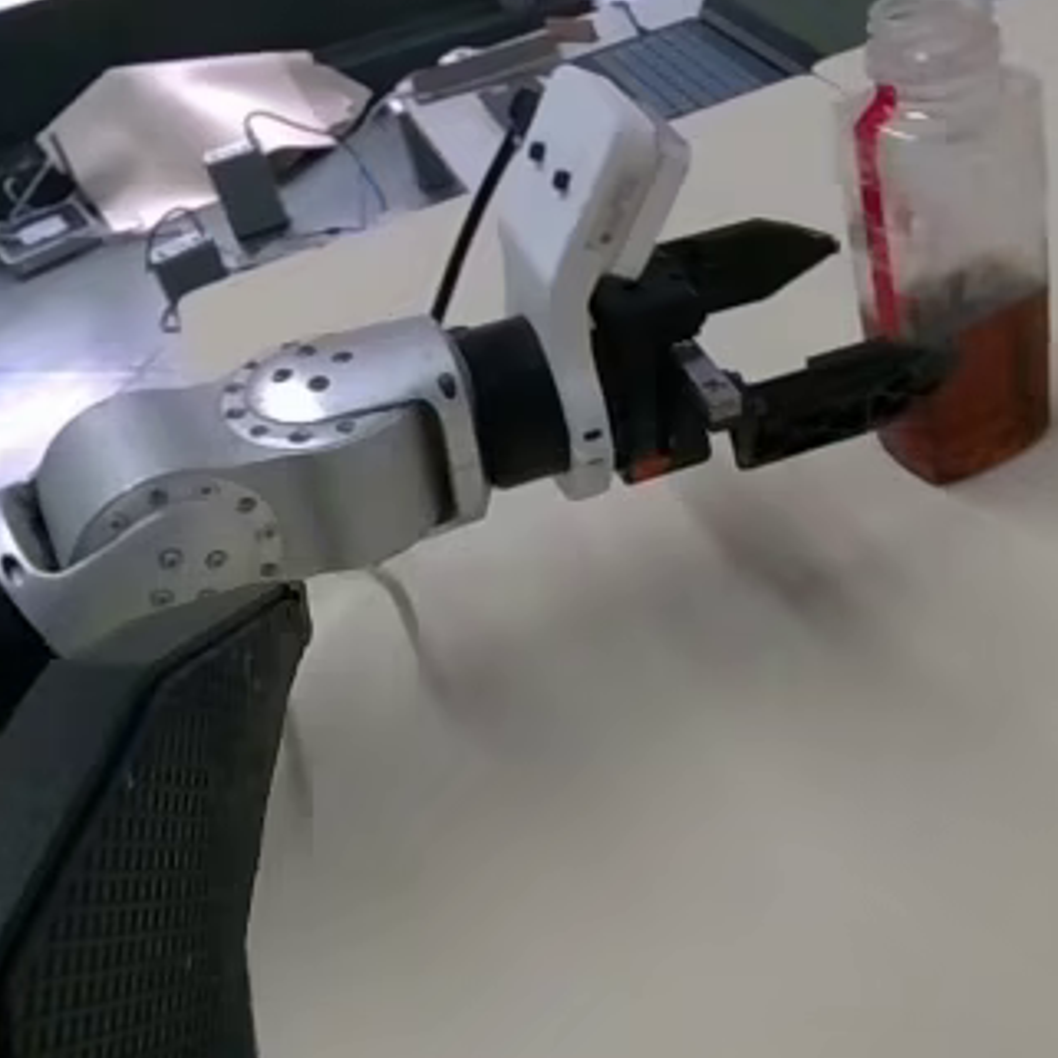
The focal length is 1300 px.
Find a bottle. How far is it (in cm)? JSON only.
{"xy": [947, 140], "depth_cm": 36.8}
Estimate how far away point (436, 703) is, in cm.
41.4
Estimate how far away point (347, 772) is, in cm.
40.0
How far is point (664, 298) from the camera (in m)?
0.351
